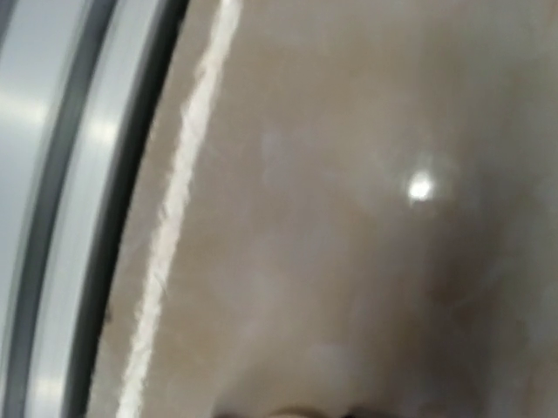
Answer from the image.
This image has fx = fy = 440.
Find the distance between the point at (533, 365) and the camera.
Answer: 3.6 in.
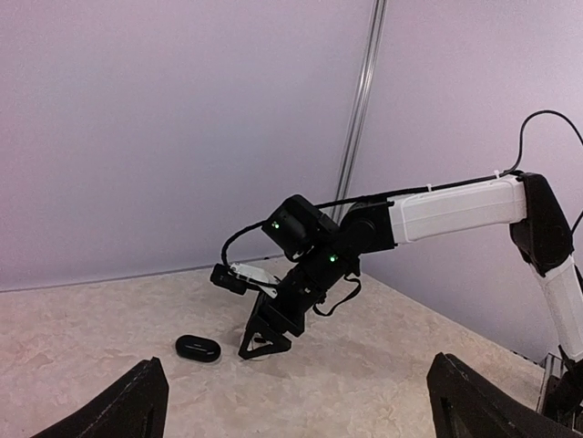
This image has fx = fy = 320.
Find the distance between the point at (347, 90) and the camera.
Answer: 34.6 in.
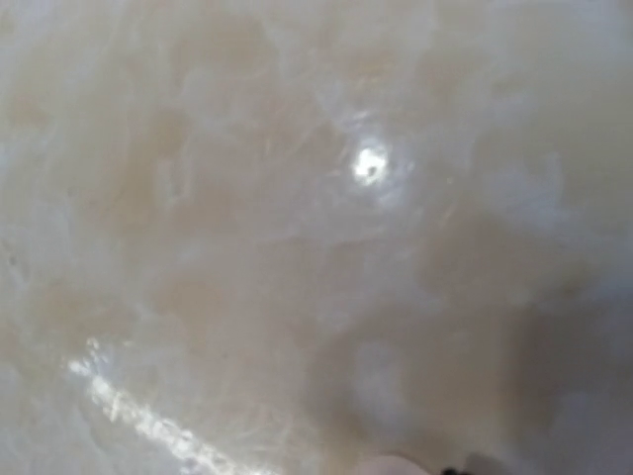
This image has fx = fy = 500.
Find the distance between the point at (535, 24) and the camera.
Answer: 4.3 in.
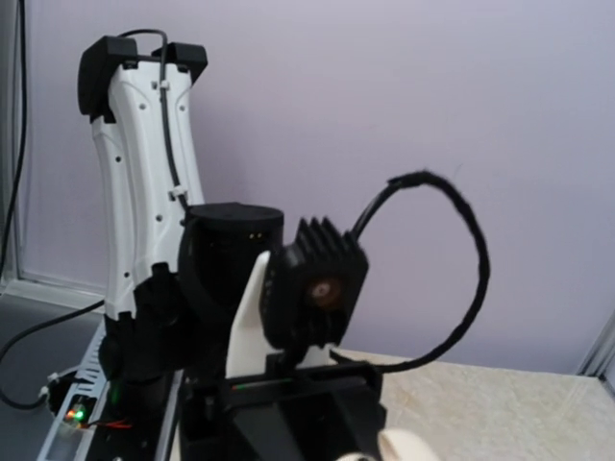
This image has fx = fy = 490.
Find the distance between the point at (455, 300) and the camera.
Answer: 30.0 in.
